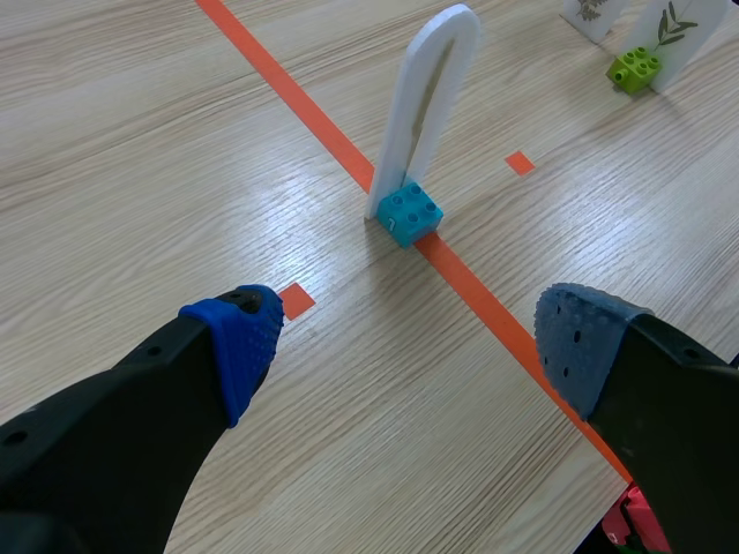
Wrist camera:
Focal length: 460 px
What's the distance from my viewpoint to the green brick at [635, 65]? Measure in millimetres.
The distance between the lens and the green brick at [635, 65] is 405 millimetres.
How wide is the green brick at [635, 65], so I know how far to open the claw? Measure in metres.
To fit around the green brick at [635, 65], the fingers should spread 0.042 metres.
